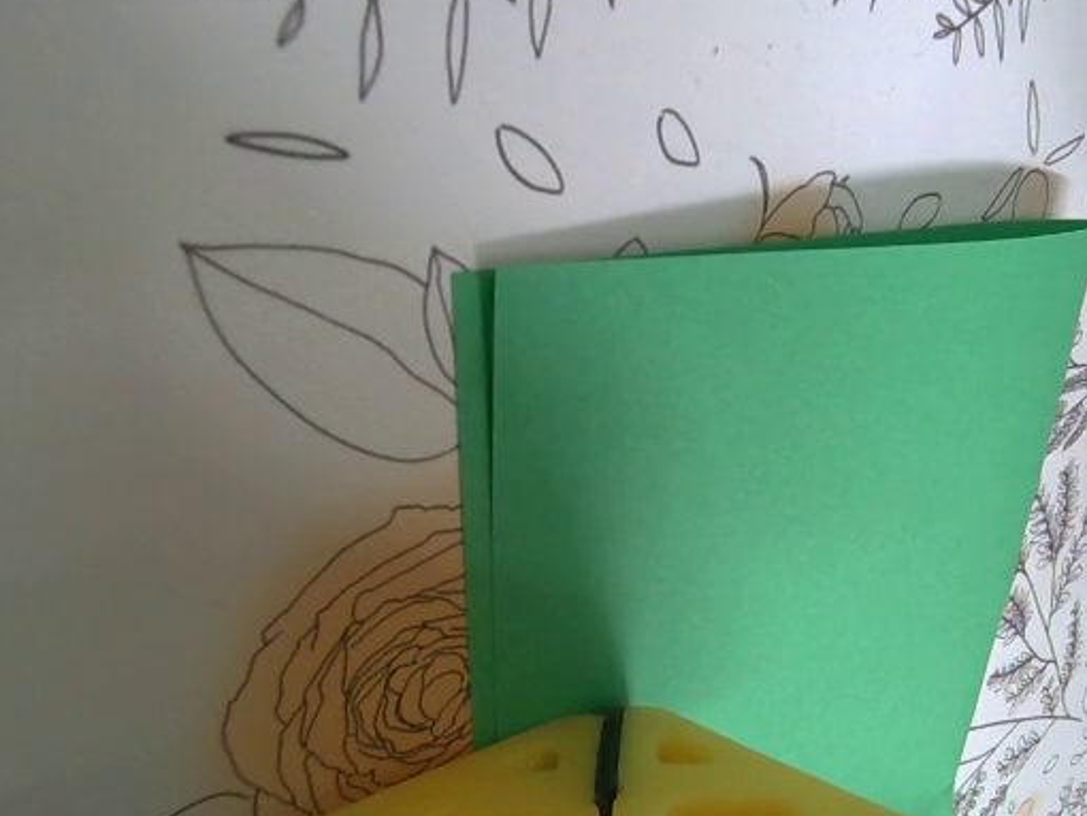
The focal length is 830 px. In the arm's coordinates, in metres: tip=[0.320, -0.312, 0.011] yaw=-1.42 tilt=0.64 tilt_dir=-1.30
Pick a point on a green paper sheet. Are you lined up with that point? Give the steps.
Green paper sheet: pixel (751, 467)
Spot straight below the gripper: (600, 750)
Offset right in the image ≈ 0.018 m
Offset up in the image ≈ 0.031 m
Image right, in the arm's axes = (cos(yaw), sin(yaw)) = (cos(-1.42), sin(-1.42)) = (0.150, -0.989)
Image up, in the arm's axes = (-sin(yaw), cos(yaw)) = (0.989, 0.150)
Move = offset right * image right + offset up * image up = 0.018 * (0.150, -0.989) + 0.031 * (0.989, 0.150) = (0.033, -0.013) m
New position = tip + move = (0.320, -0.312) + (0.033, -0.013) = (0.353, -0.325) m
Distance to move = sqrt(0.033^2 + (-0.013)^2) = 0.035 m
Lined up (within 0.02 m)? 0.035 >= 0.02, so no
